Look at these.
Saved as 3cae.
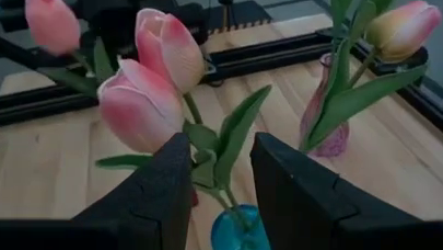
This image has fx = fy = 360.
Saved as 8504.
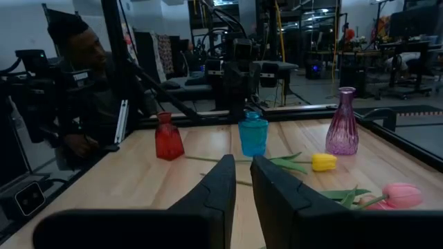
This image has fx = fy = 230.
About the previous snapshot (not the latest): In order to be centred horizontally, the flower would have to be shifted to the left.
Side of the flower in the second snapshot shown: right.
